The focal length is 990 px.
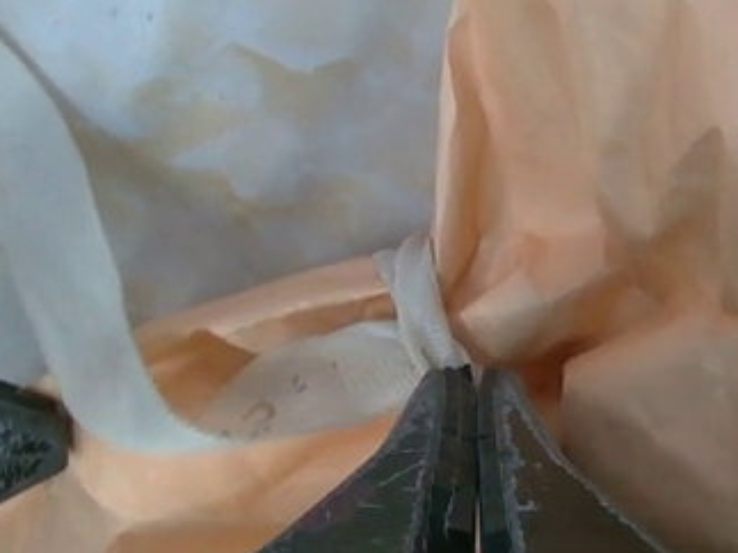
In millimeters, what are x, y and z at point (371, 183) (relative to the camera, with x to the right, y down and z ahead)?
(1, -18, 198)

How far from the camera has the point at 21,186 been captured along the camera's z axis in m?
0.22

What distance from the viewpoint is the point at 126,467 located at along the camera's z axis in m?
0.18

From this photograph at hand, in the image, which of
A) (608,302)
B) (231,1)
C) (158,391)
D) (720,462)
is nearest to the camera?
(720,462)

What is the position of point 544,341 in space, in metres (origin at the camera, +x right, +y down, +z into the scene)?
(0.028, 0.010, 0.154)

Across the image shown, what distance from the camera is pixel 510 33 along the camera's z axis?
0.15 m

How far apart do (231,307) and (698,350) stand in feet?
0.28

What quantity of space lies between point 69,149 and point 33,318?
3.8 centimetres

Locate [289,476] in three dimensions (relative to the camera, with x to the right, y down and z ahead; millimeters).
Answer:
(-13, 34, 173)

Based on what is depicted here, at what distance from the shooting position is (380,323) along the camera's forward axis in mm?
170

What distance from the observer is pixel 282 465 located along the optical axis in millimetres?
172

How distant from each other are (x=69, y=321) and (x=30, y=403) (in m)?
0.02

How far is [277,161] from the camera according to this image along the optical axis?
0.670ft

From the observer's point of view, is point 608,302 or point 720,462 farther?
point 608,302

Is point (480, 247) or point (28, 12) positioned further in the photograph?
point (28, 12)

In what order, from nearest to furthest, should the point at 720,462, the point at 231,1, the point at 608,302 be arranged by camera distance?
the point at 720,462 < the point at 608,302 < the point at 231,1

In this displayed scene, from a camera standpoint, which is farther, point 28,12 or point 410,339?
point 28,12

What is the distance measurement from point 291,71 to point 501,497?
12.6 centimetres

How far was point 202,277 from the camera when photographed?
0.698 feet

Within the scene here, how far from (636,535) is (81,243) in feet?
0.51

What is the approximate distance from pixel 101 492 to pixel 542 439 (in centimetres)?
10.6

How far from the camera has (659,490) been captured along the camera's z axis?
13.3cm

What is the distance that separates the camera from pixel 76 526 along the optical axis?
0.19 meters
